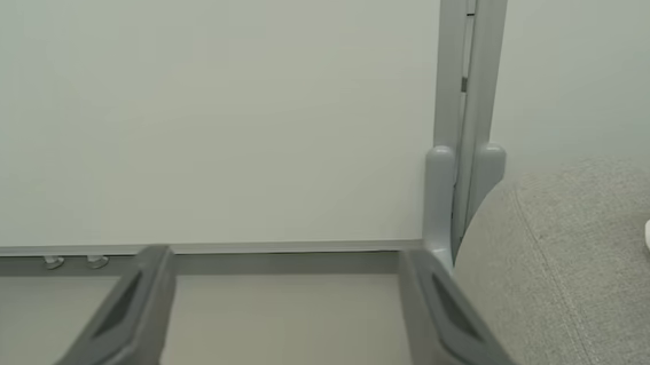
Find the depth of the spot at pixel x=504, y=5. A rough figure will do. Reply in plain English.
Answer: About 73 centimetres from the camera.
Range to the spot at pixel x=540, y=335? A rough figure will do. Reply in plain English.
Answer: The depth is 38 centimetres.
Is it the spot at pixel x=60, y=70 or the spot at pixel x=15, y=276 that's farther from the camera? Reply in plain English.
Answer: It's the spot at pixel x=15, y=276.
